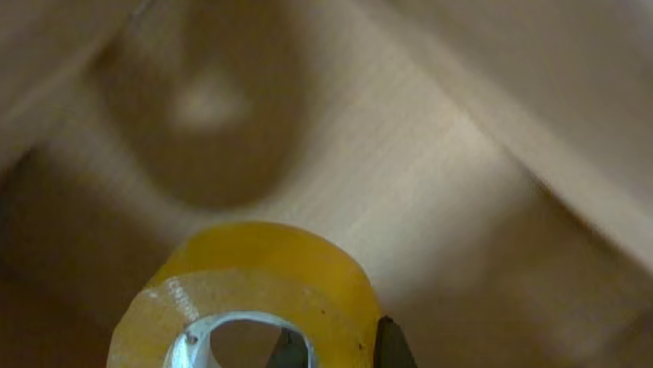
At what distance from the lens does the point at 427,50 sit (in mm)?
128

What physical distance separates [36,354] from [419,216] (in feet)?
0.392

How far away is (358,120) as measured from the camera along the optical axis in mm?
134

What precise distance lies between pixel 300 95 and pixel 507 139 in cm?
6.2

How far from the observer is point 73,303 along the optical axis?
15.1cm

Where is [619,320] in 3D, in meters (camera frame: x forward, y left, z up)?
(0.156, -0.102, -0.048)

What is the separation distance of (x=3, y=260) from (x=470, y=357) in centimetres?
15.6

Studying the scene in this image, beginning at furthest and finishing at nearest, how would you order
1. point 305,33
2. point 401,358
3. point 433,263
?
point 433,263 > point 305,33 > point 401,358

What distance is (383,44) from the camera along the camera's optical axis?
0.127 m

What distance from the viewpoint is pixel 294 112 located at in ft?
0.437

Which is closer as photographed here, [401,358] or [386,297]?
[401,358]

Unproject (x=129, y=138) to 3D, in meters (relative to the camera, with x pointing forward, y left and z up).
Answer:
(0.135, 0.057, 0.013)

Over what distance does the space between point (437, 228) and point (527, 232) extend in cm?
2.9

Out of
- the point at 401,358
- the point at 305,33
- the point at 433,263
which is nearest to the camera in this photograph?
the point at 401,358

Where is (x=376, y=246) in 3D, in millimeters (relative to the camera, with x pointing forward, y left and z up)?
(147, -16, -20)

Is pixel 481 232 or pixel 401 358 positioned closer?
pixel 401 358

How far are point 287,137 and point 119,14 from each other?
2.17 inches

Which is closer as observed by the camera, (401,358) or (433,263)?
(401,358)

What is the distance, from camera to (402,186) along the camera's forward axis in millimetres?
141

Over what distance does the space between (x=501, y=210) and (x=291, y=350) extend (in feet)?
0.299

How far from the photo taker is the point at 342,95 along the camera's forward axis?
0.432 ft

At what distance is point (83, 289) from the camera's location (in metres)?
0.150

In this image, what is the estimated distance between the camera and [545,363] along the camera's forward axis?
16.2cm
